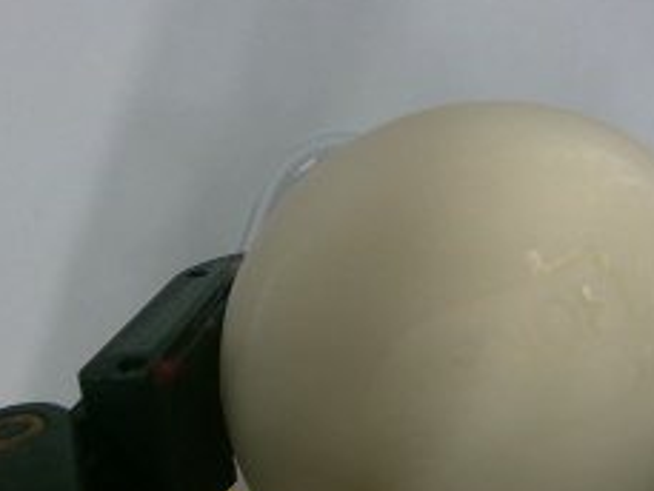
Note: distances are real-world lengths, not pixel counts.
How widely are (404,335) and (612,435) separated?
25 millimetres

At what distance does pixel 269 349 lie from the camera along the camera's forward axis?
7.3cm

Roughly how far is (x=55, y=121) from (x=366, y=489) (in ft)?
0.56

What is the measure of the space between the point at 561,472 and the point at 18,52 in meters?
0.20

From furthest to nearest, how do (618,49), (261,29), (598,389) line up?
1. (261,29)
2. (618,49)
3. (598,389)

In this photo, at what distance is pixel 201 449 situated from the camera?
78mm

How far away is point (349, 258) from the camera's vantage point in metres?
0.07

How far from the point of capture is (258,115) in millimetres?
187

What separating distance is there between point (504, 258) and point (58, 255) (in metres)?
0.17

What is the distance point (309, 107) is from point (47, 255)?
0.09 meters

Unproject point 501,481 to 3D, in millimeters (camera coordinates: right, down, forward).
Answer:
(19, 26, 65)

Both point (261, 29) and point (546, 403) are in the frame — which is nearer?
point (546, 403)

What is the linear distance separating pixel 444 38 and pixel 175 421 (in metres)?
0.14

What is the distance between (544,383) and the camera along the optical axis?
63mm

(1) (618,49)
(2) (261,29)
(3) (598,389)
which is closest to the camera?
(3) (598,389)

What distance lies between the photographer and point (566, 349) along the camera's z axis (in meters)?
0.06

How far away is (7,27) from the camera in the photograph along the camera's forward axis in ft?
0.68

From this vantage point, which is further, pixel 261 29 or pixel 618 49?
pixel 261 29

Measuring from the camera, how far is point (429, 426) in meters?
0.07

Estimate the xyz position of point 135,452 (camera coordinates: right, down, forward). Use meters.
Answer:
(-0.021, 0.023, 0.072)

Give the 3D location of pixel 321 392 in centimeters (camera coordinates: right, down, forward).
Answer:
(0.0, 1.7, 7.1)

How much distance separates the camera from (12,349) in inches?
8.17

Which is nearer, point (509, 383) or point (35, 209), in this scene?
point (509, 383)
